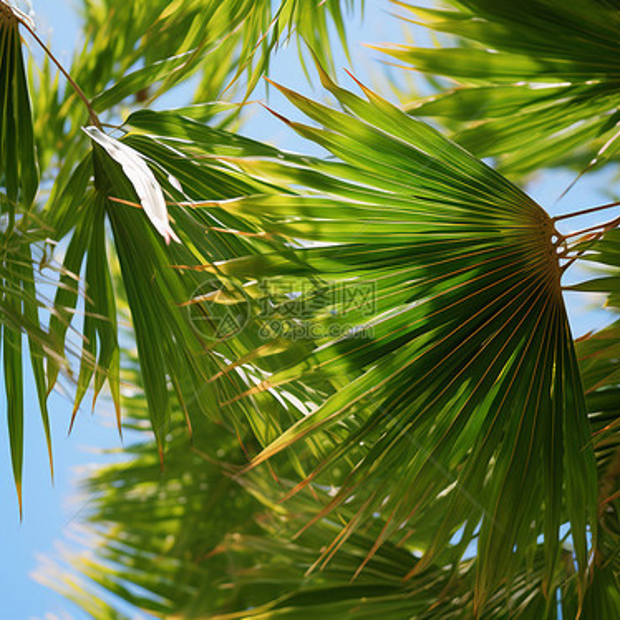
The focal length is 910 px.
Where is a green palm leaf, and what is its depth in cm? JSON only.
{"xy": [428, 335], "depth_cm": 136.1}
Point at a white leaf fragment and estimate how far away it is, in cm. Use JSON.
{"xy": [138, 181], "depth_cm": 126.9}
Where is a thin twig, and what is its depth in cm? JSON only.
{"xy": [594, 209], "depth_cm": 130.1}
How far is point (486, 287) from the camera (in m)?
1.353
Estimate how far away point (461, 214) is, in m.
1.310
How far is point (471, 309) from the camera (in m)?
1.357
